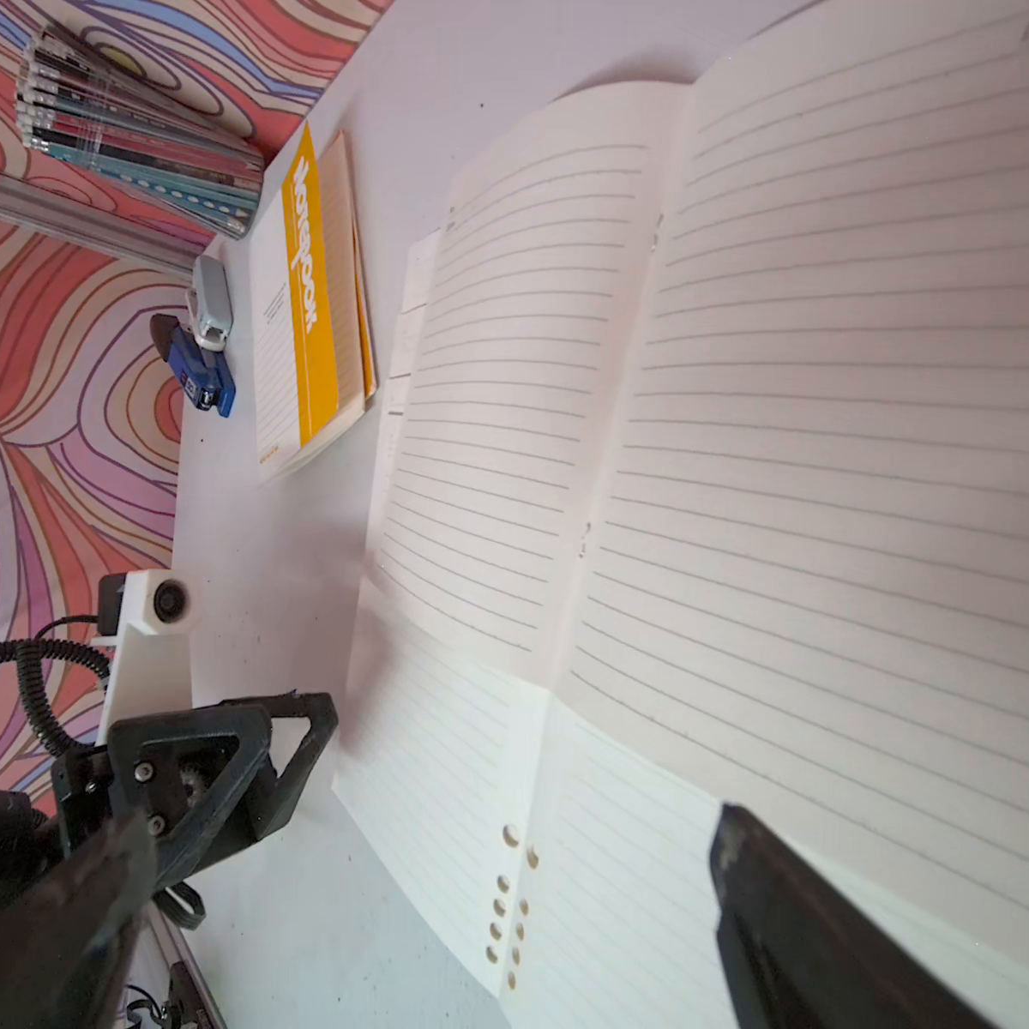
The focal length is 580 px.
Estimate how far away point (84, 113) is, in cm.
47.8
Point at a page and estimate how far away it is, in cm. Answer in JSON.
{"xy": [557, 201], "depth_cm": 24.3}
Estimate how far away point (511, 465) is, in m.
0.25
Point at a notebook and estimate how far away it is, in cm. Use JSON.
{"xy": [311, 340], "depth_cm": 39.1}
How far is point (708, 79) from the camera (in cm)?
19.5
